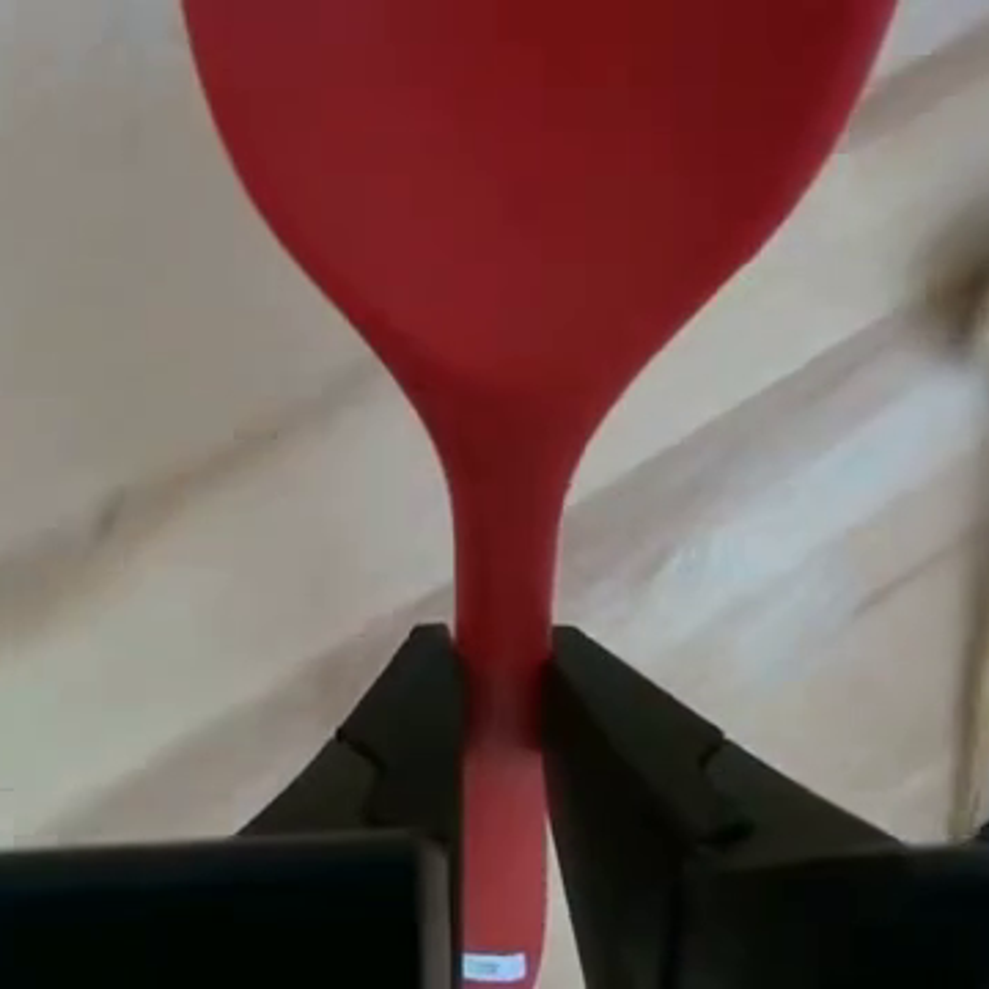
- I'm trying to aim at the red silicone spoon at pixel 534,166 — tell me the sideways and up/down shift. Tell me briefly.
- It needs 0.000 meters to the right and 0.057 meters up.
